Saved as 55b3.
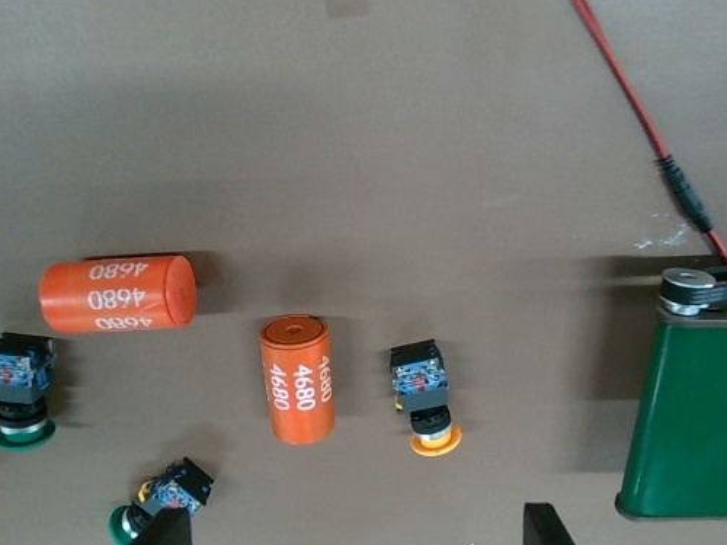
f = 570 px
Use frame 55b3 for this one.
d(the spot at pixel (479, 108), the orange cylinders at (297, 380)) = 0.204 metres
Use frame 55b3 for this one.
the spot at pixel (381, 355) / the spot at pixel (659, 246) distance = 0.205 metres
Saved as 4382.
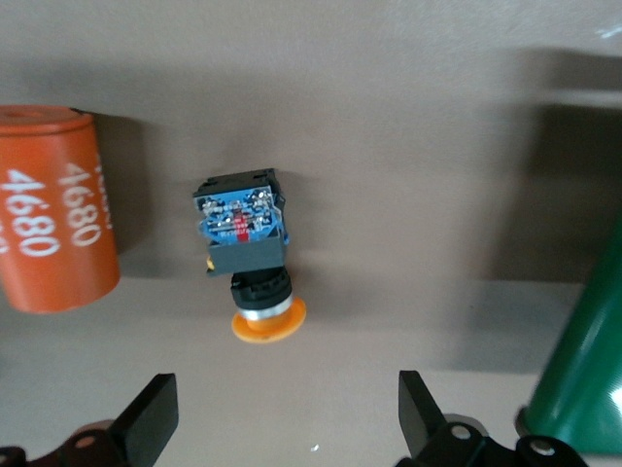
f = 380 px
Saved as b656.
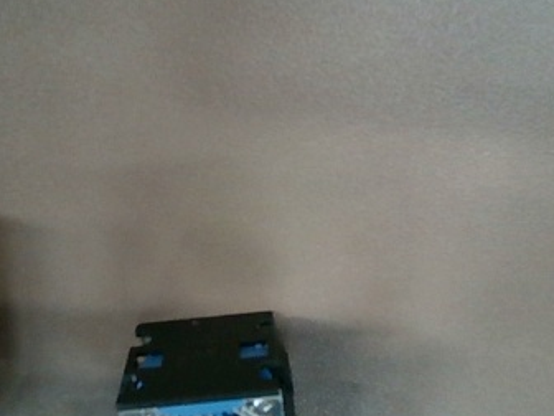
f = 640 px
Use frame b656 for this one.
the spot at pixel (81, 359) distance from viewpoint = 0.151 metres
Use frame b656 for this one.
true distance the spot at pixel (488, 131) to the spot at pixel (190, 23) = 0.064 metres
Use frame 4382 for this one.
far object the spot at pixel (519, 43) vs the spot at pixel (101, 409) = the spot at pixel (101, 409)
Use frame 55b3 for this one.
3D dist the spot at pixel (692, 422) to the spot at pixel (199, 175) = 0.349 metres
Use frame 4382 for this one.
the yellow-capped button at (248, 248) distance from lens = 0.166 metres
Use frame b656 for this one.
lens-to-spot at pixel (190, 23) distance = 0.118 metres
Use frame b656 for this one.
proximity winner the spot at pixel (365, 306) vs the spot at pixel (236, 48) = the spot at pixel (236, 48)
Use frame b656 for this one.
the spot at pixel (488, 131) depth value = 0.132 metres
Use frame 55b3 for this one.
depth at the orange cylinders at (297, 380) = 0.366 metres
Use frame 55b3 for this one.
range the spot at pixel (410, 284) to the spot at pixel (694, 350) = 0.181 metres
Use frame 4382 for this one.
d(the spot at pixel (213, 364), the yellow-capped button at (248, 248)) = 0.107 metres
